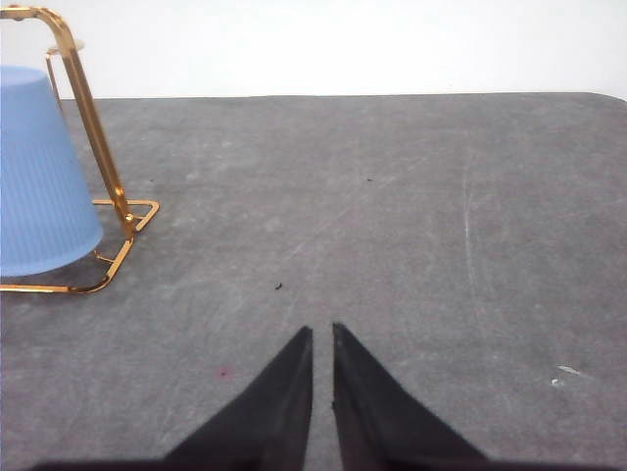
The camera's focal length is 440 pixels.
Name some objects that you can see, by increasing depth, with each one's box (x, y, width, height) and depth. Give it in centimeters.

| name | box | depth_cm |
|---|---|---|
| blue ribbed cup | [0, 66, 103, 211] | 26.8 |
| gold metal wire stand | [0, 5, 159, 288] | 35.9 |

